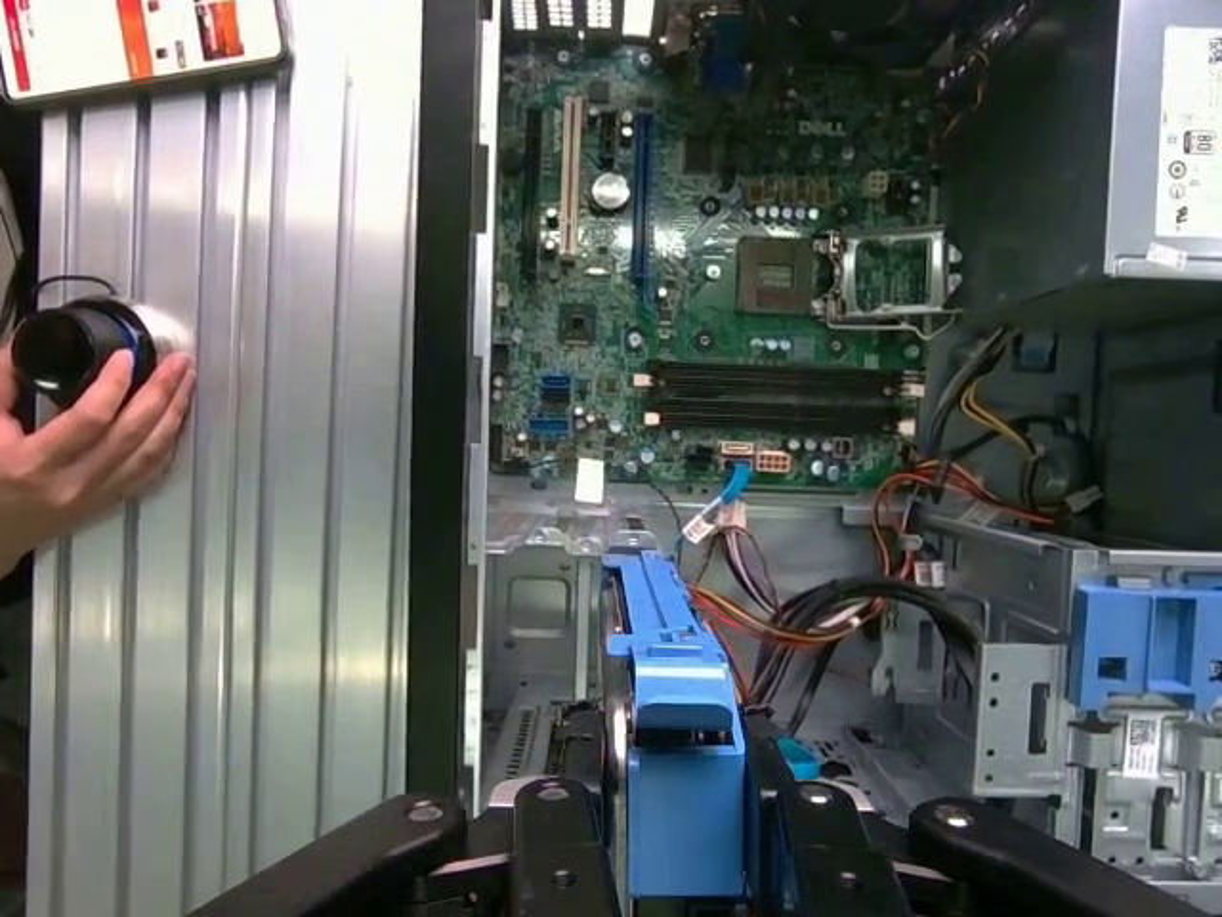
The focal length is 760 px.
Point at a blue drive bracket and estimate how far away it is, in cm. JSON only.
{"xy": [690, 749], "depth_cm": 13.2}
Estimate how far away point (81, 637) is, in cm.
44.1
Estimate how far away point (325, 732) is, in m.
0.447
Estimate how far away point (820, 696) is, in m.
0.445
